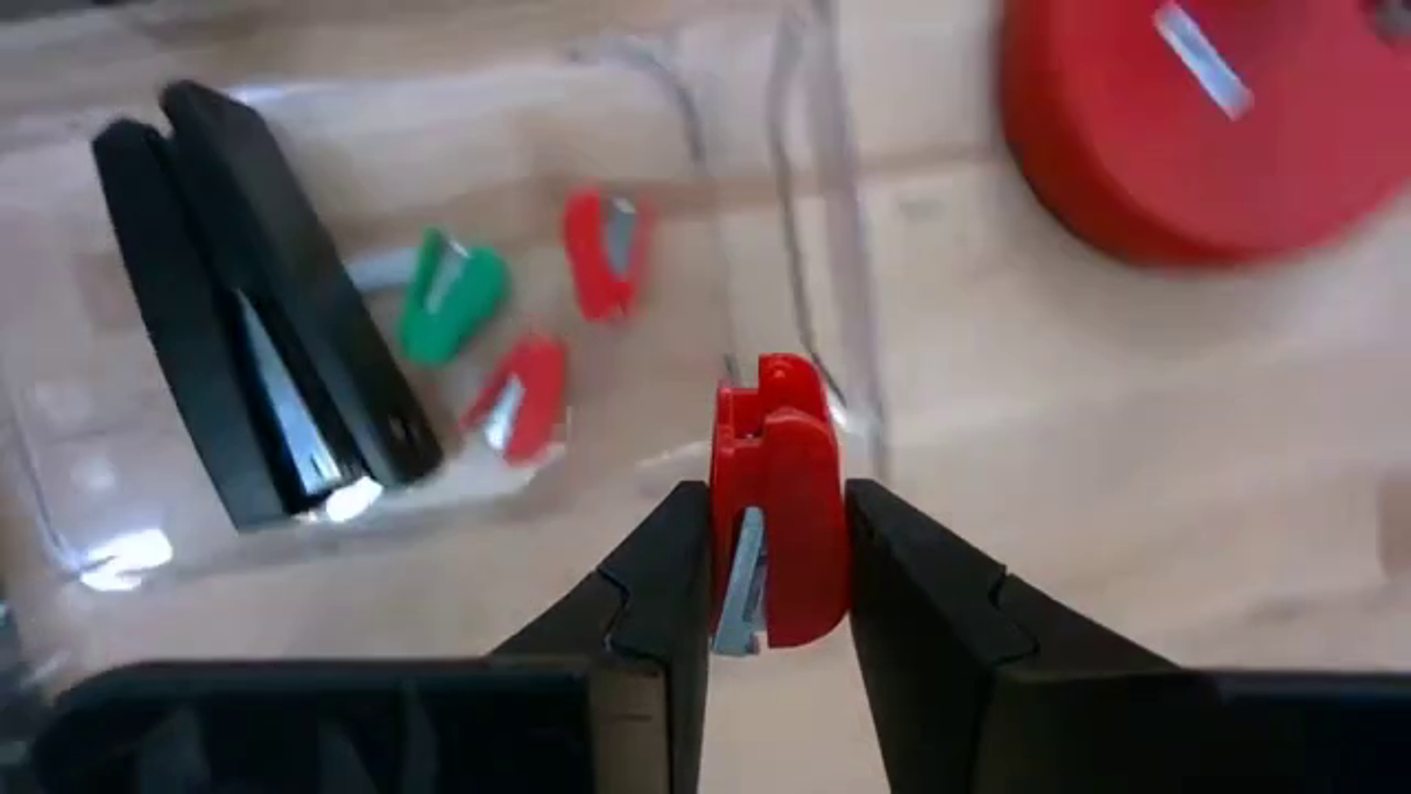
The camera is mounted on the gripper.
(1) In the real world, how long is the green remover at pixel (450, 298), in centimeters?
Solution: 3.7
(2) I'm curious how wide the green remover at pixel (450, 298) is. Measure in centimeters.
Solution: 2.5
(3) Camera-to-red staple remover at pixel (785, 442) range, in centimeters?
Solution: 8.8
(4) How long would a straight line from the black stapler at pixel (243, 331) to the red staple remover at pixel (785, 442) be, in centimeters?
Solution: 18.0
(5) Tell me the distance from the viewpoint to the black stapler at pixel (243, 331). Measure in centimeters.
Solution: 19.9
